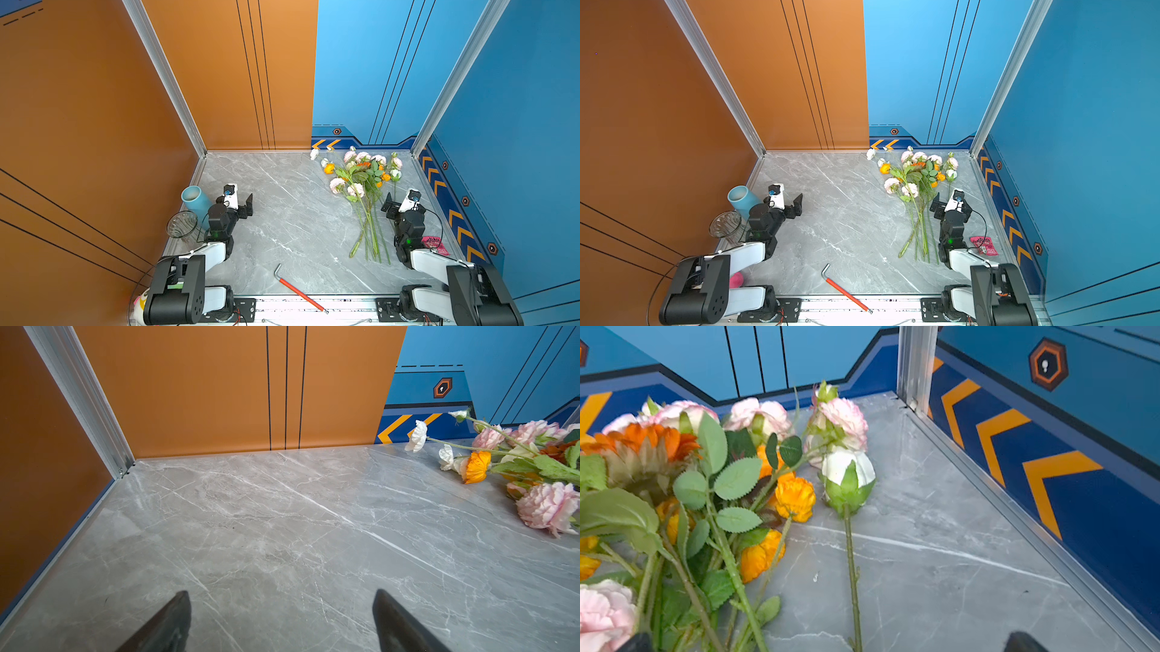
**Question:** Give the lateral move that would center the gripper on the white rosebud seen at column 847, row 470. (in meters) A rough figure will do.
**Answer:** right: 0.02

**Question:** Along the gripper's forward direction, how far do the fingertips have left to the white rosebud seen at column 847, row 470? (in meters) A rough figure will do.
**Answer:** 0.22

